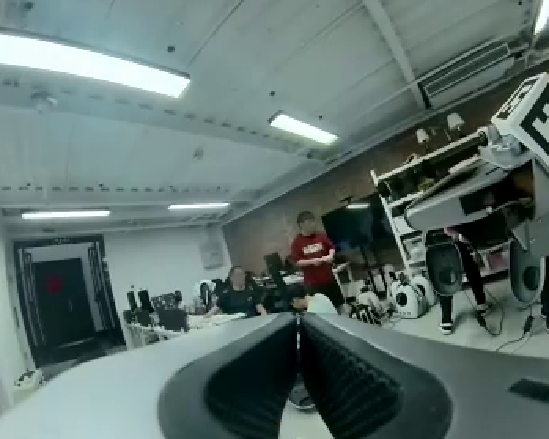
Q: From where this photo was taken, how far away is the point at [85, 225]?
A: About 4087mm.
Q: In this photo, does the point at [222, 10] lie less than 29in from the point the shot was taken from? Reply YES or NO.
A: NO.
